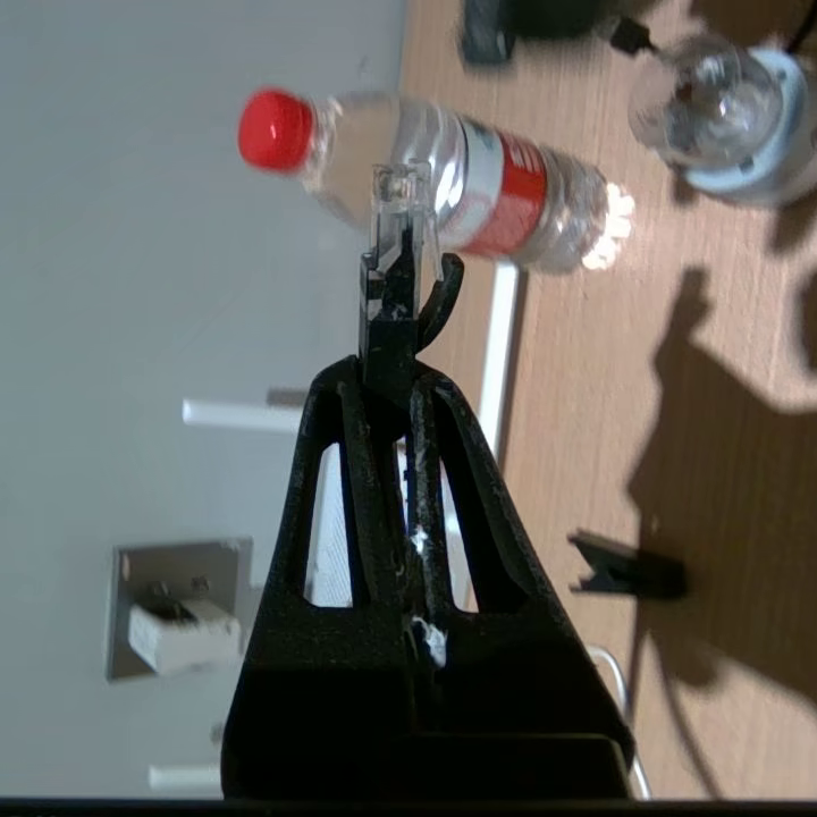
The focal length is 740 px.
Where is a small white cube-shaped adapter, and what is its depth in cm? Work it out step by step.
Pixel: (188, 639)
Edges: (181, 601), (187, 669)
Size in the image = √((187 - 181)² + (669 - 601)²) = 68 px
True size ≈ 4.5 cm
Distance from the camera = focal length × true size / size in the image = 740 × 4.5 / 68 = 49.0 cm
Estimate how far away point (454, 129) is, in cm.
34.9
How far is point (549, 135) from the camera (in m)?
0.49
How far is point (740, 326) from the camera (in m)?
0.38
